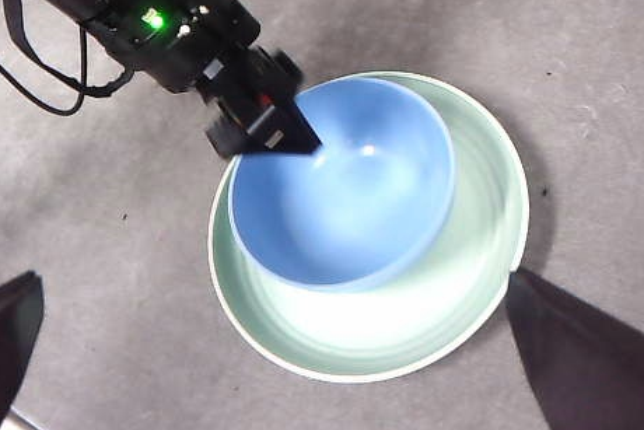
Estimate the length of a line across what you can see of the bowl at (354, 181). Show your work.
Physical span ≈ 13.3 cm
Edges: (268, 271), (428, 104)
Span in the image = √((428 - 268)² + (271 - 104)²) = 231 px
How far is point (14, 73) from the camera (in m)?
0.635
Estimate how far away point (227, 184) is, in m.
0.427
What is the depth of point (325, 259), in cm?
38.4
